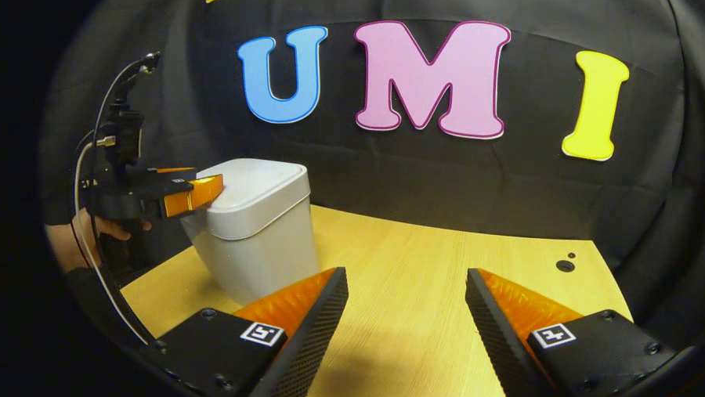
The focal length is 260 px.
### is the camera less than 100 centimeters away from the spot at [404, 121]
yes

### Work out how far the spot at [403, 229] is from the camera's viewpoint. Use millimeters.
about 736 millimeters

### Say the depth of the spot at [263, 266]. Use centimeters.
about 36.8 centimeters

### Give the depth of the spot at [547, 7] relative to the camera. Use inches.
about 10.4 inches

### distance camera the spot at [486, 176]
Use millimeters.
about 568 millimeters

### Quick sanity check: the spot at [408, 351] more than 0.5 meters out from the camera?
no

